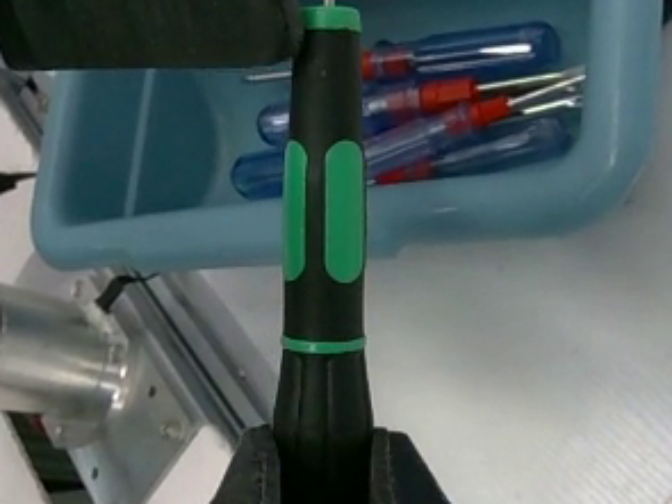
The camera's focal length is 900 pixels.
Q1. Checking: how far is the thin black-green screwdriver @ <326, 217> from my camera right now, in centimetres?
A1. 13.6 centimetres

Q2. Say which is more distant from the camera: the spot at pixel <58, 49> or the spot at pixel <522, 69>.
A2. The spot at pixel <522, 69>

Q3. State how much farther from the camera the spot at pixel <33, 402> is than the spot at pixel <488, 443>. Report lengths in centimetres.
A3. 11.1 centimetres

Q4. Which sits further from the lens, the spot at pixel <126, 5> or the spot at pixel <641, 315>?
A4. The spot at pixel <641, 315>

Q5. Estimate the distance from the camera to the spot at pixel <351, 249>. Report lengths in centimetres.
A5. 13.7 centimetres

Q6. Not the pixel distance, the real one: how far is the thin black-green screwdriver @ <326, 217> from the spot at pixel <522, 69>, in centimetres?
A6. 24.7 centimetres

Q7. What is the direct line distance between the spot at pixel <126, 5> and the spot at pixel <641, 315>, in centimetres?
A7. 23.9 centimetres

